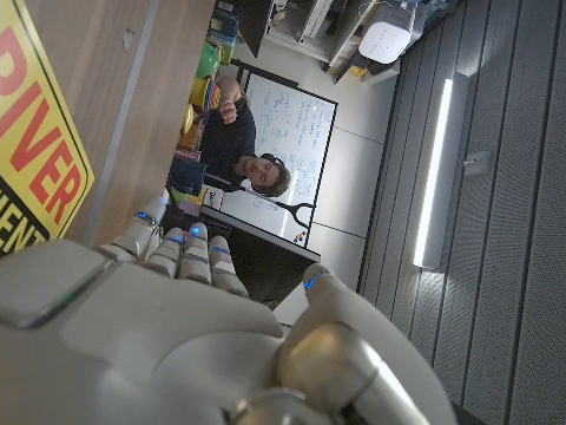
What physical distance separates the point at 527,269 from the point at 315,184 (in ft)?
4.225

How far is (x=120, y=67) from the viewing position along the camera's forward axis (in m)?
0.212

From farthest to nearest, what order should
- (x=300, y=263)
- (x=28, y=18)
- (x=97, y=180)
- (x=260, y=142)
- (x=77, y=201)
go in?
(x=260, y=142), (x=300, y=263), (x=97, y=180), (x=77, y=201), (x=28, y=18)

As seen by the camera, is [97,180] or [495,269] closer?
[97,180]

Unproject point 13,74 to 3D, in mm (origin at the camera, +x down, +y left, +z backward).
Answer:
(-61, 129, -110)

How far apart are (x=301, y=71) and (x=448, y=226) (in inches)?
66.48

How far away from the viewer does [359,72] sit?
2.599m

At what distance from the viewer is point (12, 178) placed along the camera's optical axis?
0.122 meters

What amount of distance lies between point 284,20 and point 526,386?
8.851 ft

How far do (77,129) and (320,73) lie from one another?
2.656m

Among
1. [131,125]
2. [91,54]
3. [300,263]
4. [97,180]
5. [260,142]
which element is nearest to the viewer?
[91,54]

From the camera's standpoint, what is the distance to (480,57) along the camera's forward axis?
1.934 m

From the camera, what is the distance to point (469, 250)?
64.66 inches

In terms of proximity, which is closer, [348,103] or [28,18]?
[28,18]

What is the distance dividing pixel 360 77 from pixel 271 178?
1.726 meters

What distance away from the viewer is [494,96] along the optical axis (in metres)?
1.757

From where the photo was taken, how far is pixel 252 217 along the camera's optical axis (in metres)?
2.048

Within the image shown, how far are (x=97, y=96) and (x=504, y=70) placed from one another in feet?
7.312

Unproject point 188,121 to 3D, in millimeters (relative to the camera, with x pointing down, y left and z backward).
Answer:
(-212, 241, -634)

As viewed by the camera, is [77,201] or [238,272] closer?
[77,201]

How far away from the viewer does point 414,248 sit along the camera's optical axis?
79.40 inches

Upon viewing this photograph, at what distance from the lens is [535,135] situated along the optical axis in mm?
1492

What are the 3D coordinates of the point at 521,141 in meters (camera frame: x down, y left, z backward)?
(-0.341, -1.225, -1.548)
